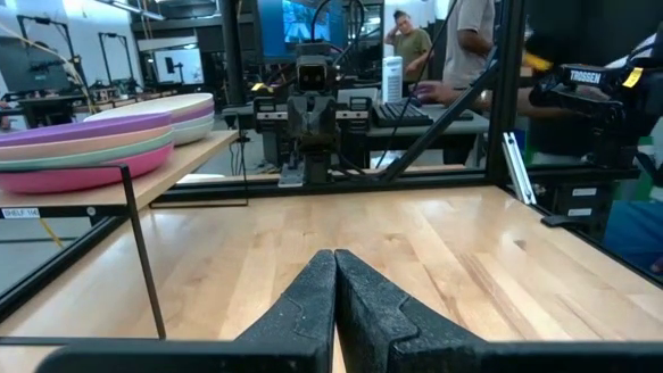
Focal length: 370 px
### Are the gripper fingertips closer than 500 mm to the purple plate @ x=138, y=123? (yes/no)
Yes.

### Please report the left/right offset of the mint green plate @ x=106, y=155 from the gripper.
Left: 193 mm.

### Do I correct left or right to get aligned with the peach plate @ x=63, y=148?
Left.

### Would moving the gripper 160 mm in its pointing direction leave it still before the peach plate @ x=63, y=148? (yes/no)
Yes.

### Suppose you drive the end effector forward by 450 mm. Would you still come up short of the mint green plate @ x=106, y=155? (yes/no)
No.

